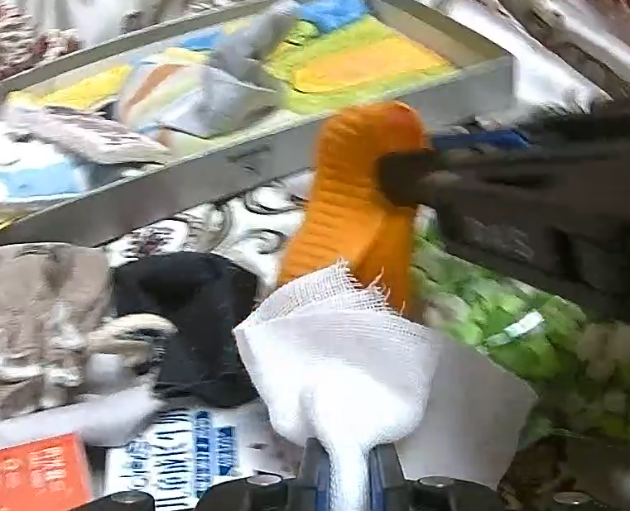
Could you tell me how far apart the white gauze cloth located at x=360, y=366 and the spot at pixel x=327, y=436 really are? 23 millimetres.
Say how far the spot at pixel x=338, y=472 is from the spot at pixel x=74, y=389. 122 millimetres.
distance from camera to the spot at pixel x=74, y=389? 207 millimetres.
